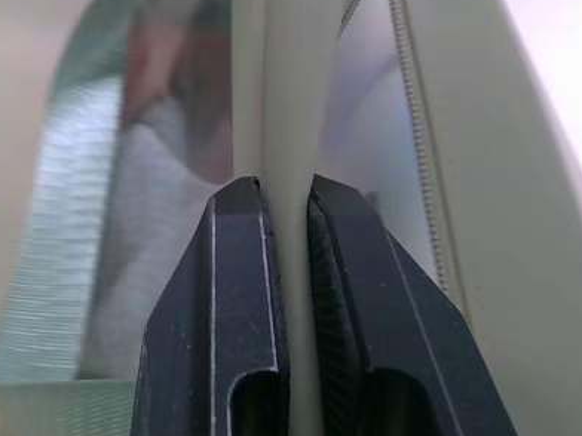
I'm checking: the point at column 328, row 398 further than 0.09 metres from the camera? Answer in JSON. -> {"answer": false}
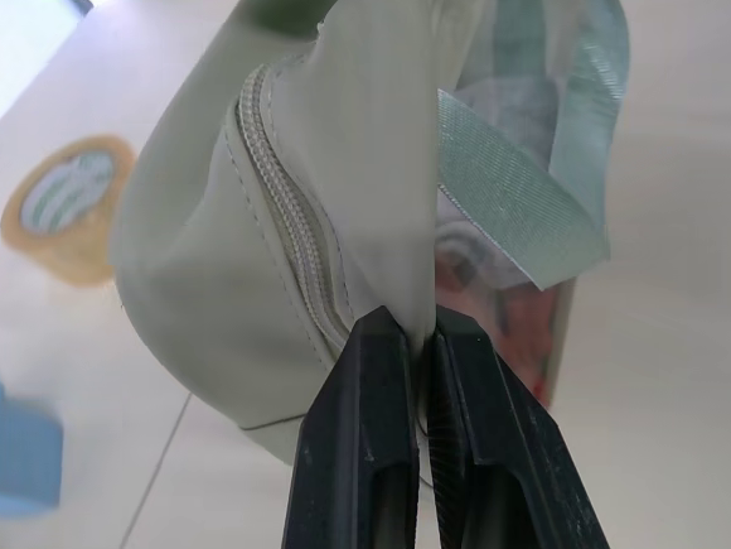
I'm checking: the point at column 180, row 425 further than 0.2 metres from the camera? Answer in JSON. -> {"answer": true}
